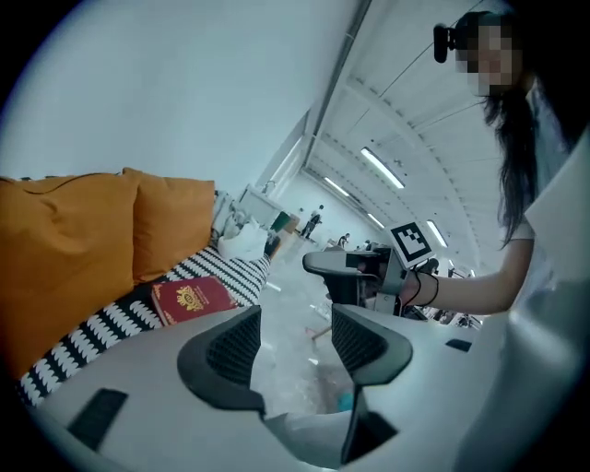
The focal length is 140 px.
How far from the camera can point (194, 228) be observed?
0.55 m

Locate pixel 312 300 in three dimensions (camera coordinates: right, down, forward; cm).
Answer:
(22.3, 80.8, 174.5)

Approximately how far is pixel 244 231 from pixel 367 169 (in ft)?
12.22

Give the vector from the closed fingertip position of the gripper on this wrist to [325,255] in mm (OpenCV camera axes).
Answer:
(32, -32, 72)

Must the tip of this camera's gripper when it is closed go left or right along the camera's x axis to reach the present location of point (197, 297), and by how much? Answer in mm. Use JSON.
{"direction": "left", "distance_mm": 345}

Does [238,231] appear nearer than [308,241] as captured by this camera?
Yes

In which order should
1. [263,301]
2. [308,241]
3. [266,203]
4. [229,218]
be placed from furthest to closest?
[308,241], [266,203], [263,301], [229,218]

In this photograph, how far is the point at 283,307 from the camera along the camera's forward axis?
128.7cm

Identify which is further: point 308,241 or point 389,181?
point 308,241

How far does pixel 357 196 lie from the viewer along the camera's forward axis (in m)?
4.48

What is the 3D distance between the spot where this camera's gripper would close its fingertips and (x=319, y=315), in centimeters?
163.5

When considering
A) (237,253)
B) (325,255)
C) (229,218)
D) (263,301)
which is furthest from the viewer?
(263,301)

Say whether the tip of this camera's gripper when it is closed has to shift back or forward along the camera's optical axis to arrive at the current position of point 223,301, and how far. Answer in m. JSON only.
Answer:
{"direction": "forward", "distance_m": 0.351}

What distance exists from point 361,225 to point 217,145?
4.86 meters

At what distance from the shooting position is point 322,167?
4437mm

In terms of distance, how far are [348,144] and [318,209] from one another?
7.265 feet

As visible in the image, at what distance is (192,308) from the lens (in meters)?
0.35

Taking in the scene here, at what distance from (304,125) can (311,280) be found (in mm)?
3221

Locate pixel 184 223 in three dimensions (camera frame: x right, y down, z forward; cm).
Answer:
(-45.5, -6.8, 47.8)

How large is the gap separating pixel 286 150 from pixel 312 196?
2.11 m

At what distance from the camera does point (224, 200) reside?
0.90 m

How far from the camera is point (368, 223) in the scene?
4624mm

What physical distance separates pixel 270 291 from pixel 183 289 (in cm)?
108.7

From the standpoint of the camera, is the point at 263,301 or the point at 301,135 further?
the point at 301,135

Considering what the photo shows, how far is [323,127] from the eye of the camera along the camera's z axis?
2.55 metres

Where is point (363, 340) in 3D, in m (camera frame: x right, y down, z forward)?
(0.034, 0.051, 0.057)

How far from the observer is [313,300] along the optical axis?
176.7cm
